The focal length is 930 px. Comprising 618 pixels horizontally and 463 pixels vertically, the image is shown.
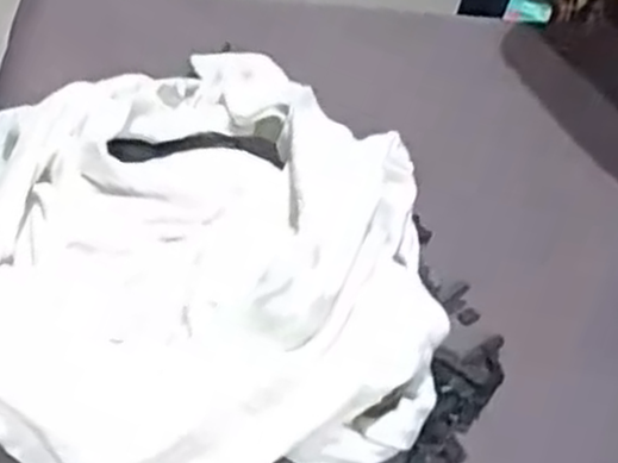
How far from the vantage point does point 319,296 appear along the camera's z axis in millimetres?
324

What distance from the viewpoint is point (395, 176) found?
39.4 cm

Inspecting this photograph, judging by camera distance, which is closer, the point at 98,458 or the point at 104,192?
the point at 98,458

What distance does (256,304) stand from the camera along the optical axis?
1.027 feet

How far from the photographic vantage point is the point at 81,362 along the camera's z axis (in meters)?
0.325

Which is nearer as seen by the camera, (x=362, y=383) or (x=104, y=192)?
(x=362, y=383)

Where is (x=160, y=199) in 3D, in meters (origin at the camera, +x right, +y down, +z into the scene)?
(-0.060, -0.013, 0.373)

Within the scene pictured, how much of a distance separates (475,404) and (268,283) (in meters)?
0.105

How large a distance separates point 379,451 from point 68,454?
0.109m

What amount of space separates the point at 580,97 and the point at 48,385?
333mm

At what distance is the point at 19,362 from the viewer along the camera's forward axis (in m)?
0.322

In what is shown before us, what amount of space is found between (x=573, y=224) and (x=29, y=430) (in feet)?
0.881

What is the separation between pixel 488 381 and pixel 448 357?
1.9 centimetres

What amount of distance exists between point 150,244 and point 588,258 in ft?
0.655

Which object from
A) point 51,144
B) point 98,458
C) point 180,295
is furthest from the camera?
point 51,144

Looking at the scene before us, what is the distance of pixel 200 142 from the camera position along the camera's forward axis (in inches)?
16.10

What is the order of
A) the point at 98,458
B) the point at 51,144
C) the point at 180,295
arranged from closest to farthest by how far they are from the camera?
the point at 98,458 → the point at 180,295 → the point at 51,144

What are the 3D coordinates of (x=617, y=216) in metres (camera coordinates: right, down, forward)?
(0.143, -0.006, 0.452)

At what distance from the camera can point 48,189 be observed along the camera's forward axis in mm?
374

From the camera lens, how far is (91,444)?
1.000ft

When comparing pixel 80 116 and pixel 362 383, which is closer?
pixel 362 383

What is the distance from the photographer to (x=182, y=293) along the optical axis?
0.352 m

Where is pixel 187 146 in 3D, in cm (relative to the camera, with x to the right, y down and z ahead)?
(-5.3, -3.6, 40.2)
